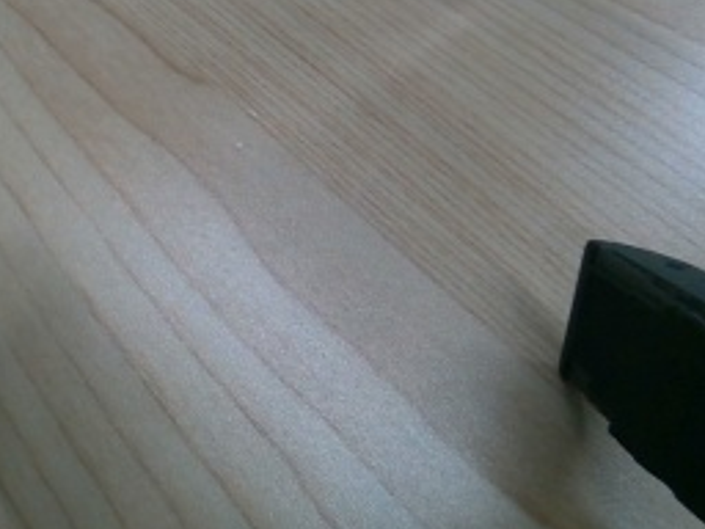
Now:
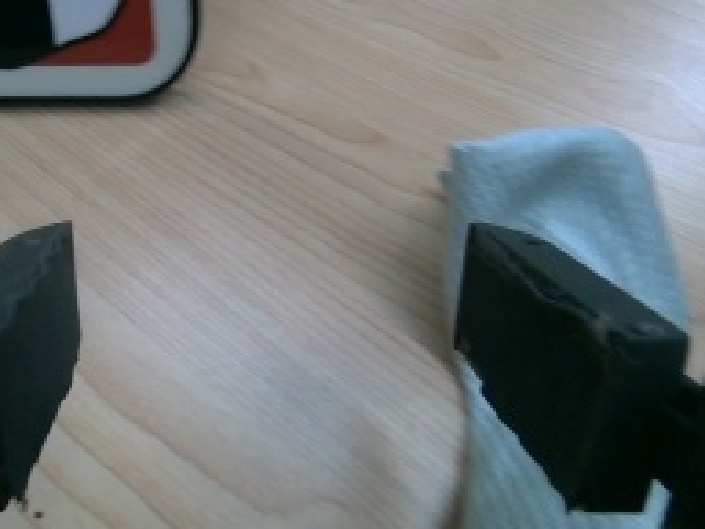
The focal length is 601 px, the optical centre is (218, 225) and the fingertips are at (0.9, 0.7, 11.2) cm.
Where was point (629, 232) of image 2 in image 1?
out of view
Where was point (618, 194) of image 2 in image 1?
out of view
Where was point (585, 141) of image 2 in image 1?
out of view
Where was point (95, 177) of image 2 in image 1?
[387, 84]
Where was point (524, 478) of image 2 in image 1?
out of view
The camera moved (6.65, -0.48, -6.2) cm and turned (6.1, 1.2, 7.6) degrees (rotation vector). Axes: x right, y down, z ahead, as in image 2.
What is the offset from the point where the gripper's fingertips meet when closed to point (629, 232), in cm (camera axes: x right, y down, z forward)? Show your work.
Same point in image 1: out of view, so can't triangulate
Depth ≈ 14.6 cm
Right of the camera = (x - centre x) · depth / focal length = (629 - 218) · 14.6 / 601 = 10.0 cm
Down from the camera = (y - centre y) · depth / focal length = (232 - 225) · 14.6 / 601 = 0.2 cm
Offset = (right, down, depth) - fingertips = (10.0, 0.2, 14.6) - (0.9, 0.7, 11.2) = (9.1, -0.5, 3.4) cm
Would the fingertips close on that exact spot? no
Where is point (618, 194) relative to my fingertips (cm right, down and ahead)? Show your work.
Same point in image 1: out of view, so can't triangulate
Depth ≈ 14.3 cm
Right of the camera = (x - centre x) · depth / focal length = (618 - 218) · 14.3 / 601 = 9.5 cm
Down from the camera = (y - centre y) · depth / focal length = (194 - 225) · 14.3 / 601 = -0.7 cm
Offset = (right, down, depth) - fingertips = (9.5, -0.7, 14.3) - (0.9, 0.7, 11.2) = (8.6, -1.4, 3.1) cm
Would the fingertips close on that exact spot? no
